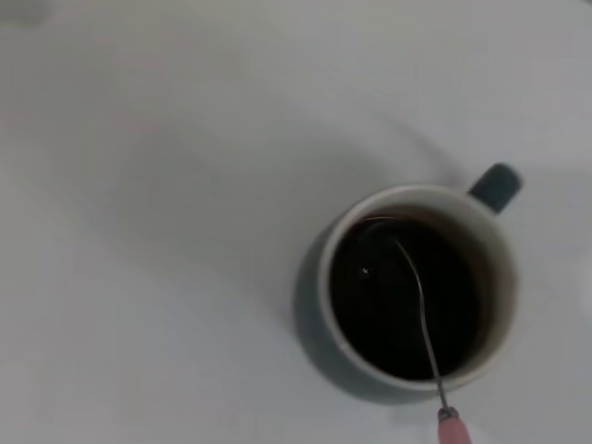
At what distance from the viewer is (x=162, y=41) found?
0.34m

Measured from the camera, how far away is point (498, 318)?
26.2cm

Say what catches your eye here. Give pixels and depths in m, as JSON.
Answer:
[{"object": "pink spoon", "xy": [422, 323], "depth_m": 0.278}, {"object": "cup", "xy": [313, 330], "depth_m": 0.297}]

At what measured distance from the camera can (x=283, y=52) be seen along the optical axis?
1.109ft

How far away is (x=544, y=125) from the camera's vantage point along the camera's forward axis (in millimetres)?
334

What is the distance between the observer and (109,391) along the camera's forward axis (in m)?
0.28

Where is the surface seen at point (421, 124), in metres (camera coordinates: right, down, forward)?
(0.071, -0.055, 0.331)

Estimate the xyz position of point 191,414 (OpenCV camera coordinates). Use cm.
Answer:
(-5.0, 9.3, 28.3)

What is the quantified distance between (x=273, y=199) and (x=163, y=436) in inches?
5.09

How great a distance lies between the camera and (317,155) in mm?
322

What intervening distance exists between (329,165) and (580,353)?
164mm

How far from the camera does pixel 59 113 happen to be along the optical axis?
0.32 metres

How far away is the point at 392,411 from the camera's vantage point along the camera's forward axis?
289 millimetres

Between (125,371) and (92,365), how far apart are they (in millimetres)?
16

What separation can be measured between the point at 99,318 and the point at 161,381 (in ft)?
0.14
